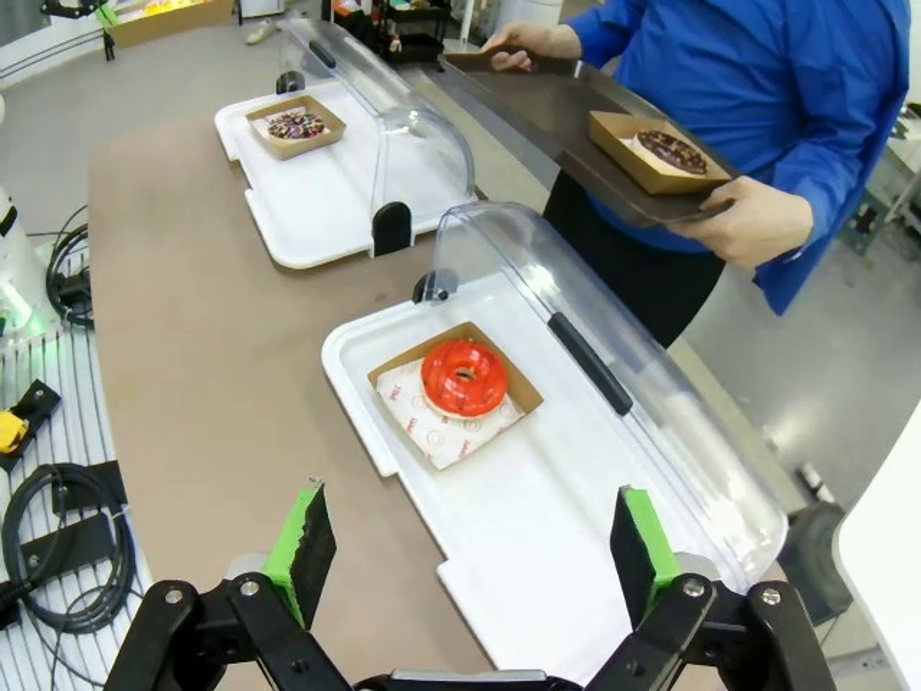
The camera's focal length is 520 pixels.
[INFO] the red donut at (465, 380) span across: 9 cm
[INFO] the donut box at (446, 439) distance from lens: 53 cm
[INFO] width across the donut box at (446, 439): 14 cm
[INFO] the cardboard box at (282, 147) observed depth: 74 cm
